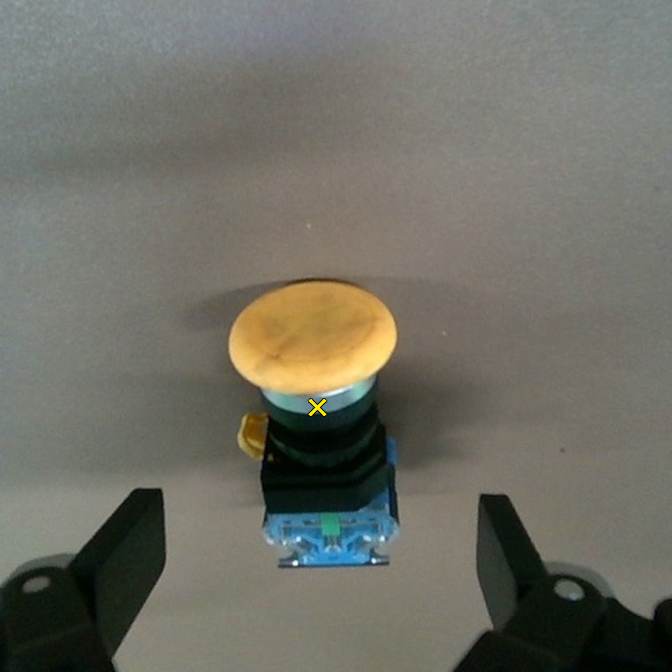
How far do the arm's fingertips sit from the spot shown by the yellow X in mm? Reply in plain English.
Around 50 mm, I'd say.
